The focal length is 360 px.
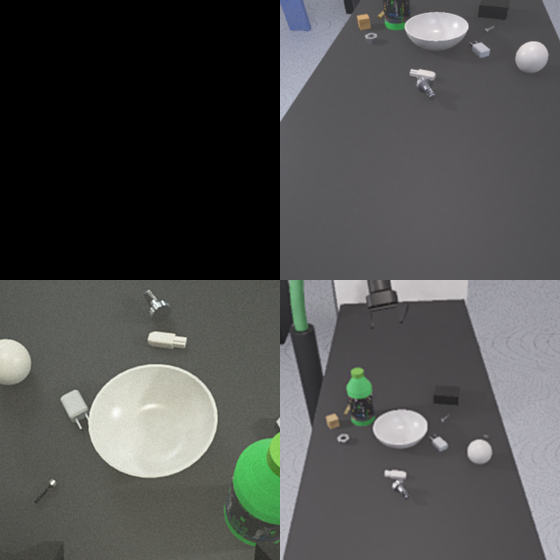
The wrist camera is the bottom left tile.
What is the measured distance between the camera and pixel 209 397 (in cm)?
38.4

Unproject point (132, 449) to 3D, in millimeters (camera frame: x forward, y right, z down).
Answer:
(406, -8, 33)

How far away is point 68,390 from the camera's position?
0.462m

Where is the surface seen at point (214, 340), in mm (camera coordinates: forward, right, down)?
(472, 96, -103)

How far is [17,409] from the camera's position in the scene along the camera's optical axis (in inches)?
17.97

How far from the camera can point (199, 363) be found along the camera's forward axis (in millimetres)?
457

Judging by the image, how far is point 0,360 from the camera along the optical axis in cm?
43.1

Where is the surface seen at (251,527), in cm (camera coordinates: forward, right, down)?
(29.8, 9.1, 8.7)

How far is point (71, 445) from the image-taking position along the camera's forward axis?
0.423 m

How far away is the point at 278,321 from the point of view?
1.557ft

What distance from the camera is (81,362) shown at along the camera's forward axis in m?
0.481

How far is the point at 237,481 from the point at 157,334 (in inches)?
10.25

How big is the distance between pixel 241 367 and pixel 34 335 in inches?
11.32

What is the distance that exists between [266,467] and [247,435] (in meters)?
0.161

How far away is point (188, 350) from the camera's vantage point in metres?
0.469
